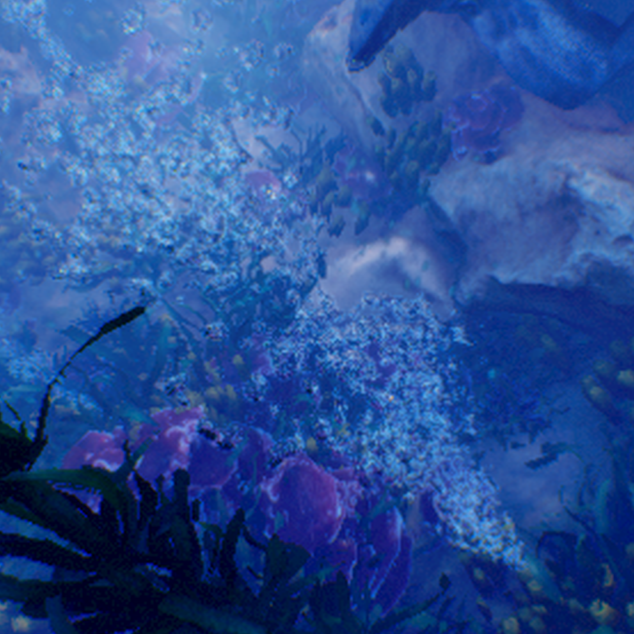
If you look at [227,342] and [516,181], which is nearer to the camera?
[516,181]

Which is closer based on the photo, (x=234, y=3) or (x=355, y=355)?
(x=355, y=355)

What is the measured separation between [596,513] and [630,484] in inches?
27.2

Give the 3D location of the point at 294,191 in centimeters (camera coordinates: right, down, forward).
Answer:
(-30, -168, 997)

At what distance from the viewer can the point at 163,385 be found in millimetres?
8462

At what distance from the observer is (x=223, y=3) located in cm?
1089

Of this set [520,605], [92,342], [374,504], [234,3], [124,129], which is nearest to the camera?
[92,342]

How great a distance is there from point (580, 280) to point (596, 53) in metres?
2.24

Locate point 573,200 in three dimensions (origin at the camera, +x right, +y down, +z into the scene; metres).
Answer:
(2.31, -1.03, 6.61)

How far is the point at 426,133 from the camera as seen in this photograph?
8.15 metres

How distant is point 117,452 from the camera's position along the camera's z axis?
650 cm

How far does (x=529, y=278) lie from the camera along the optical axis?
22.9ft

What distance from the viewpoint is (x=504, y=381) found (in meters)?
7.80

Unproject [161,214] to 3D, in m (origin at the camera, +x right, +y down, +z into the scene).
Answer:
(-1.97, -1.29, 9.41)

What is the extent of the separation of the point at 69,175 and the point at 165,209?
1.54 metres

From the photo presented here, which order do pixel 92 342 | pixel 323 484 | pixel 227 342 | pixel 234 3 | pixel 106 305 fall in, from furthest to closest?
pixel 234 3 → pixel 106 305 → pixel 227 342 → pixel 323 484 → pixel 92 342

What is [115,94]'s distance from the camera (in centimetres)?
1059

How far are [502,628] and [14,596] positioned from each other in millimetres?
4017

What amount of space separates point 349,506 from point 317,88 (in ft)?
19.4

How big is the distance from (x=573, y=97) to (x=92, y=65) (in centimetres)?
721

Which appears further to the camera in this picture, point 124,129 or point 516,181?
point 124,129

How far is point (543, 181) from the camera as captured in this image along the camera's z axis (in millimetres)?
7039

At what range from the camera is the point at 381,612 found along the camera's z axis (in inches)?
240
